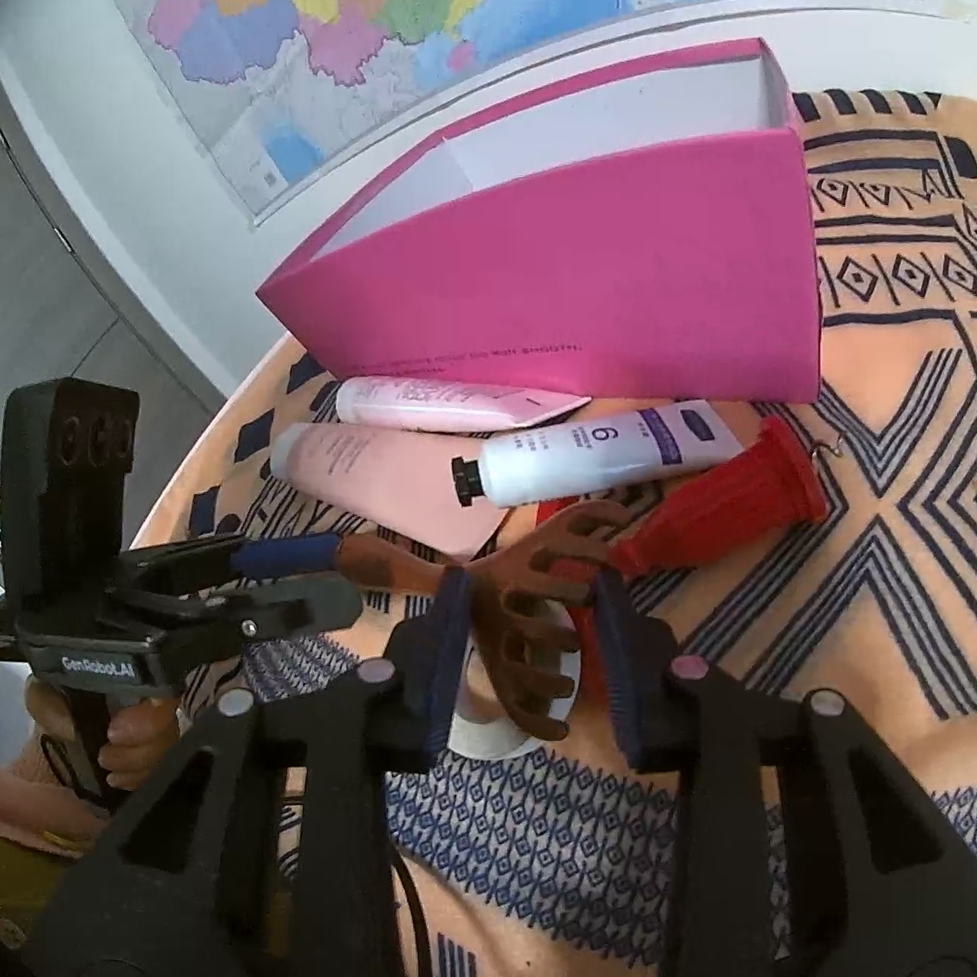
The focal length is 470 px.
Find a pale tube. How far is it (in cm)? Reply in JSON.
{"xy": [392, 477], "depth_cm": 20.6}
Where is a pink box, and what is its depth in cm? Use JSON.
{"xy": [609, 231], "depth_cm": 13.3}
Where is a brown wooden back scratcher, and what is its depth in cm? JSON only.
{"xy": [511, 581], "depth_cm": 11.5}
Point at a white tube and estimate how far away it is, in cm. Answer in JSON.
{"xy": [588, 456], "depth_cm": 15.3}
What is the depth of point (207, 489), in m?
0.344
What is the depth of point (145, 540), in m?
0.351
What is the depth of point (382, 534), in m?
0.212
